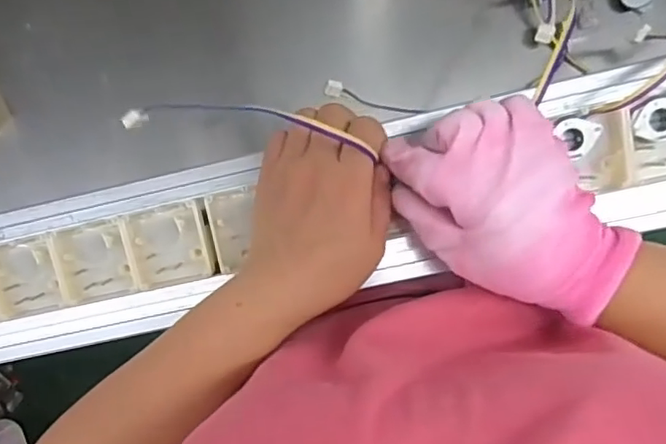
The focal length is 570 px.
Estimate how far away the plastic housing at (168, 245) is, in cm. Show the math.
Endpoints: (127, 253), (206, 236)
Real size ≈ 5.4 cm
Size in the image = √((206 - 127)² + (253 - 236)²) = 81 px
Distance = focal length · real size / size in the image = 570 · 5.4 / 81 = 38.0 cm
